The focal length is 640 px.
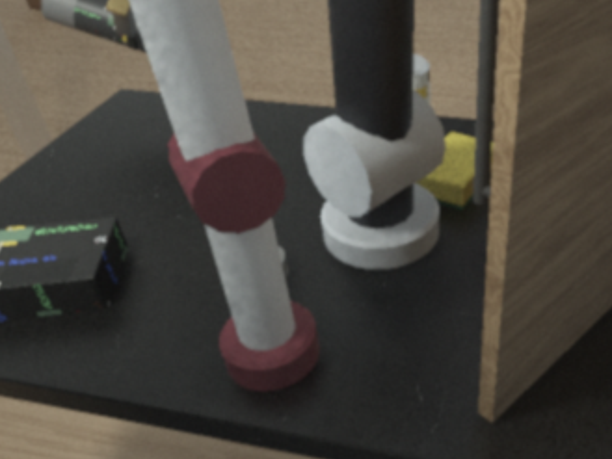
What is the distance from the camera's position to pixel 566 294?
468 millimetres

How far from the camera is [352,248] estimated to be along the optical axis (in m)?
0.637

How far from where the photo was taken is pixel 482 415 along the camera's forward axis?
0.486 meters

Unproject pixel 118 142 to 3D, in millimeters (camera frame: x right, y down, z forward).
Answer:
(-248, -117, 932)

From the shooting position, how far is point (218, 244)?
18.68 inches

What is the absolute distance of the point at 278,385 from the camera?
0.538 m

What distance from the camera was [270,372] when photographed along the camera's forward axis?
1.730 ft

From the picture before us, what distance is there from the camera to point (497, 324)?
415mm

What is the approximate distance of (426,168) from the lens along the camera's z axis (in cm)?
62.1

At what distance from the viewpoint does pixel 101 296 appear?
649 mm
